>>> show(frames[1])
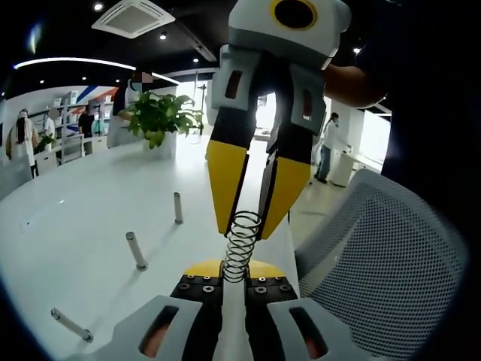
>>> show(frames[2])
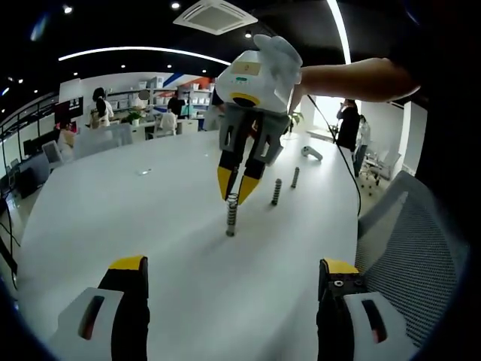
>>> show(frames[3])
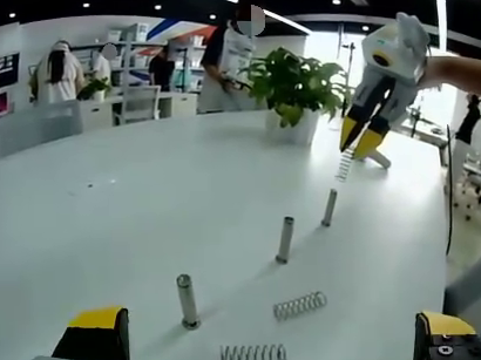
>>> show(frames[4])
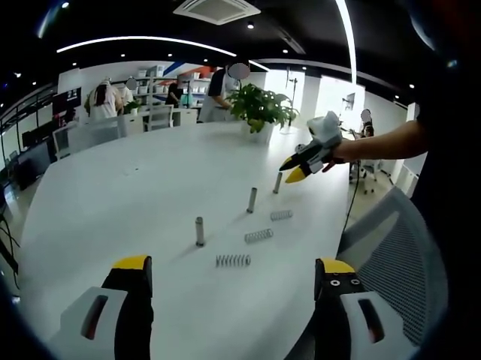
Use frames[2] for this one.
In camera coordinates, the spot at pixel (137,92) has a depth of 318.2 centimeters.
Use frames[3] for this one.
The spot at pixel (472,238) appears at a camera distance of 171.5 centimeters.
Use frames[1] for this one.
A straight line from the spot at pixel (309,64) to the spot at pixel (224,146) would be 9.5 centimeters long.
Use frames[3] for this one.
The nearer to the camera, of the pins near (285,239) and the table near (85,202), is the pins.
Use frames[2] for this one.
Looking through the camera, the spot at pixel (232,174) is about 20.6 centimeters away.
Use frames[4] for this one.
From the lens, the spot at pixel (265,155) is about 66.7 centimeters away.
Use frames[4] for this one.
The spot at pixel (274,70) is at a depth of 415.8 centimeters.
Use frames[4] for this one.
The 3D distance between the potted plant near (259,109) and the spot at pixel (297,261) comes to 71.8 centimeters.
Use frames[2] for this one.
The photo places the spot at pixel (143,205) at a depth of 29.4 centimeters.
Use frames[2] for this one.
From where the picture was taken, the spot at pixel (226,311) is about 13.3 centimeters away.
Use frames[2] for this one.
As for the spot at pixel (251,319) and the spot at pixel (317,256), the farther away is the spot at pixel (317,256).
